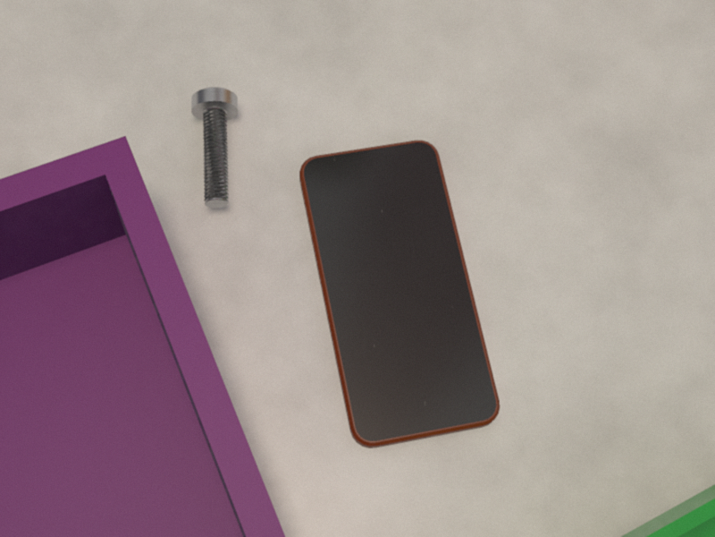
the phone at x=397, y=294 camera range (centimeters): 53.3
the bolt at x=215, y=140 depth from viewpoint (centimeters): 54.2
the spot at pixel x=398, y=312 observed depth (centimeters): 53.0
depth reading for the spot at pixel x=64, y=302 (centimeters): 52.5
